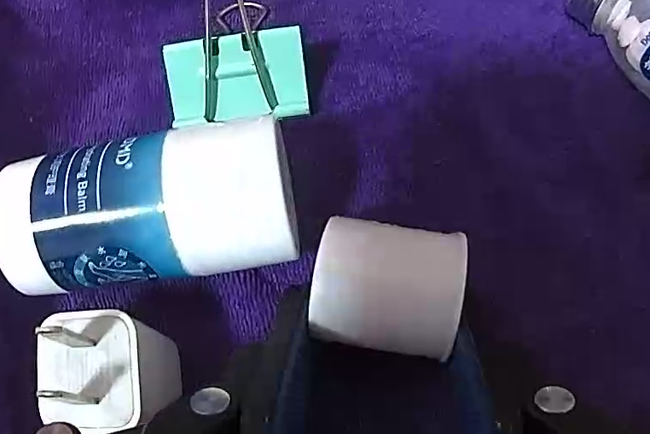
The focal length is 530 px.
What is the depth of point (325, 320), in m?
0.105
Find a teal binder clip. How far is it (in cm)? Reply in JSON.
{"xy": [250, 71], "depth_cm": 14.6}
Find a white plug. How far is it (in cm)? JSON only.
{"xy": [108, 372], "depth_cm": 9.3}
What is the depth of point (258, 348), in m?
0.097
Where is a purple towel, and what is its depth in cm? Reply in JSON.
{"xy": [468, 109], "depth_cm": 15.9}
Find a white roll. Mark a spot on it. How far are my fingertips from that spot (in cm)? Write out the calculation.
Where the fingertips would meet: at (377, 304), depth ≈ 13.1 cm
White roll: at (387, 286), depth ≈ 10.5 cm
Ahead = object depth - fingertip depth = 10.5 - 13.1 = -2.6 cm
Right of the fingertips ≈ 0.2 cm
Down from the fingertips ≈ -1.1 cm
Total distance = √(ahead² + right² + down²) = √((-2.6)² + 0.2² + (-1.1)²) = 2.8 cm
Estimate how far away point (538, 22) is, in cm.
17.8
